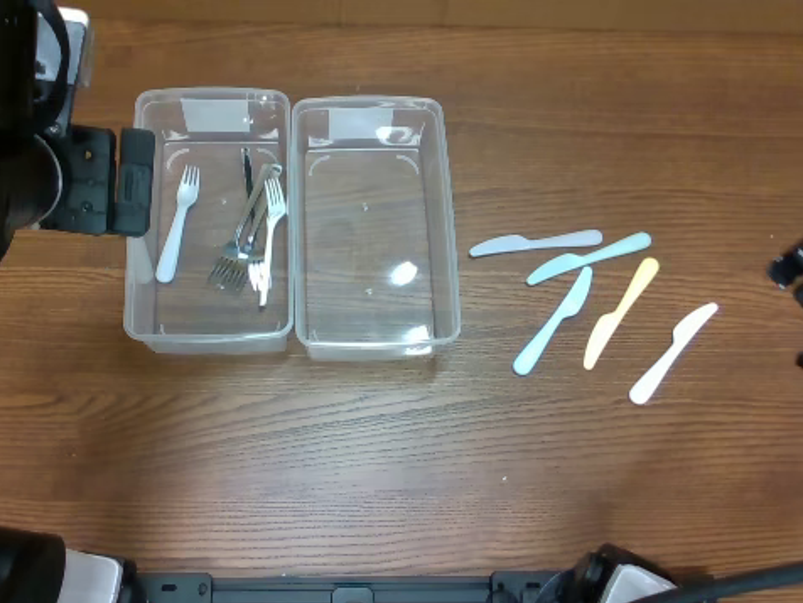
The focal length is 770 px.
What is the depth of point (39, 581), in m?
0.44
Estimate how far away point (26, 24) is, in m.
0.36
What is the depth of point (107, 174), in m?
0.47
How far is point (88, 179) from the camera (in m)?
0.47
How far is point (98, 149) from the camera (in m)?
0.46
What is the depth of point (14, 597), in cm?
41.0
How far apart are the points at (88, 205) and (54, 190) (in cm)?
3.8
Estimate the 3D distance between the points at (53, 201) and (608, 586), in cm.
56.6
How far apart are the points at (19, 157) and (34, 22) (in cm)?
6.7
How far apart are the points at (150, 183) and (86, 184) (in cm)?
4.0
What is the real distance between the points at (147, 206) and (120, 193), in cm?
1.9
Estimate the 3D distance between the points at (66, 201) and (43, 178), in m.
0.05
